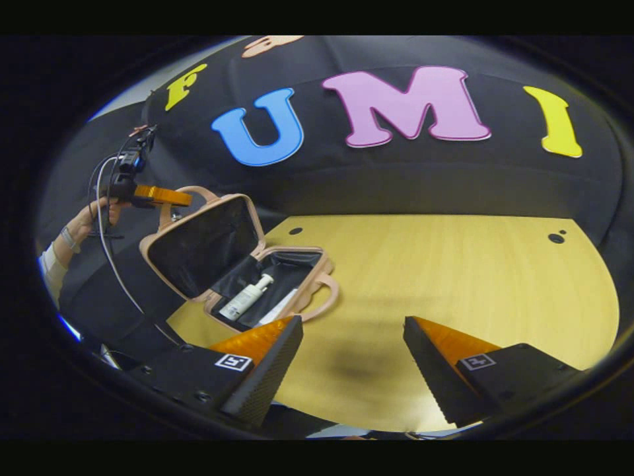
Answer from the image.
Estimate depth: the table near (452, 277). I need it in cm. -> Approx. 34.5 cm
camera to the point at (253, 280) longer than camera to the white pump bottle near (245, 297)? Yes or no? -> Yes
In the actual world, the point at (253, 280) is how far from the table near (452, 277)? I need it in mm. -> Approx. 507 mm
